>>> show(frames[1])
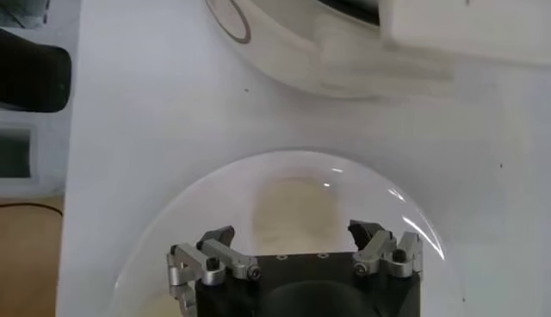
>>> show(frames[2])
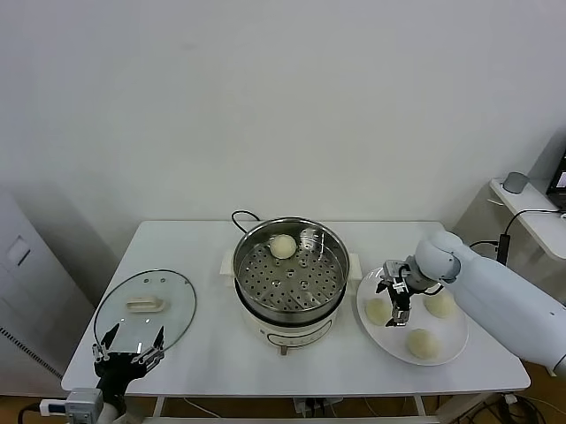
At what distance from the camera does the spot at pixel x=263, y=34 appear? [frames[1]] about 21.8 cm
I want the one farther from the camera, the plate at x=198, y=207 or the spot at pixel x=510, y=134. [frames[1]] the spot at pixel x=510, y=134
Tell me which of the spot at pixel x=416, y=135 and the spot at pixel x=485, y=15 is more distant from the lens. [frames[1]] the spot at pixel x=416, y=135
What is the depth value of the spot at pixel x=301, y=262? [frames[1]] about 15.8 cm
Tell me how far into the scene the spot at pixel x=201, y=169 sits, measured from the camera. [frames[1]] about 26.2 cm
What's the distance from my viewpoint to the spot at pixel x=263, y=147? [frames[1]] about 27.4 cm
